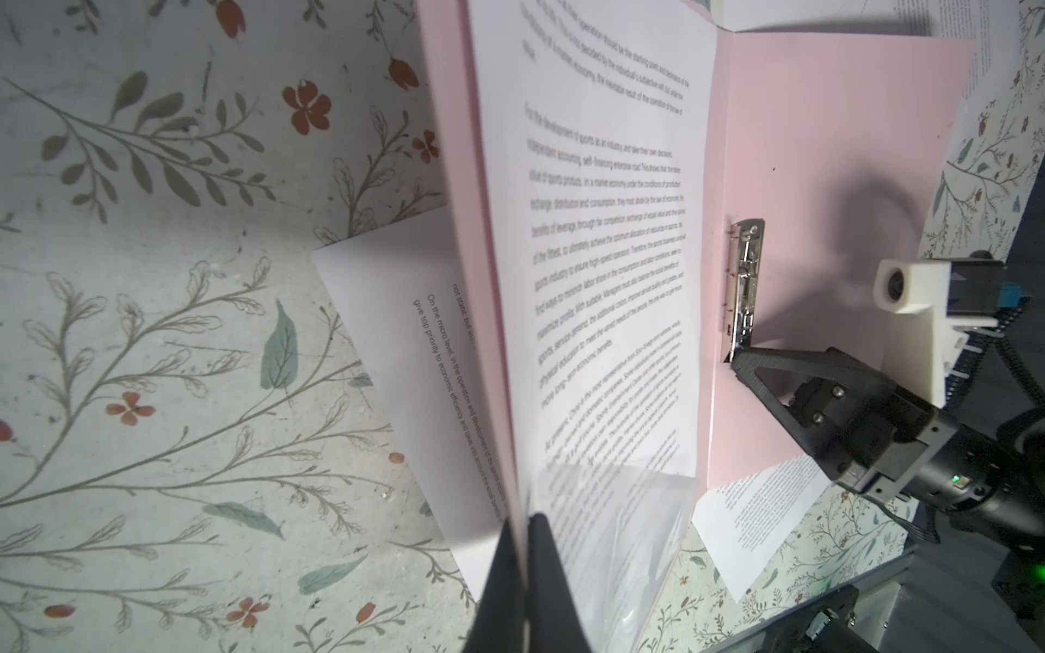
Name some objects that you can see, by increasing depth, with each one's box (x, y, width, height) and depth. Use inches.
1. white printed paper: [313, 208, 193, 391], 6.6 in
2. white printed paper: [693, 455, 138, 146], 13.7 in

